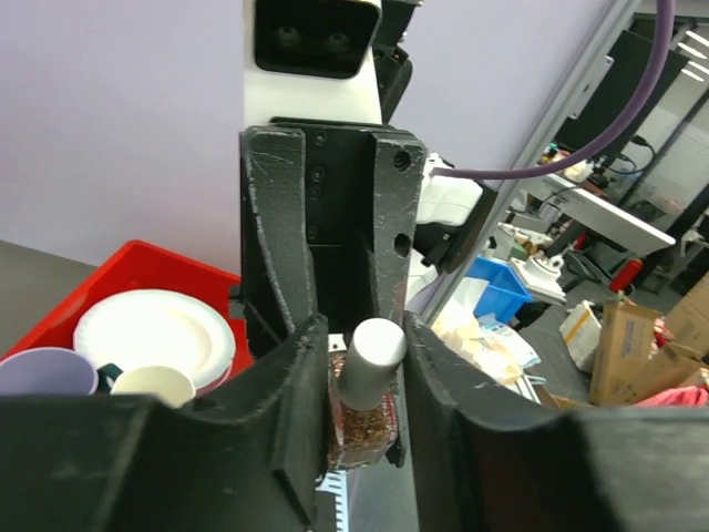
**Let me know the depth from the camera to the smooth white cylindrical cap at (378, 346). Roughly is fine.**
12 cm or so.

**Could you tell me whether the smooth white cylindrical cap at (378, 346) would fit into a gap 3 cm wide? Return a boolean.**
true

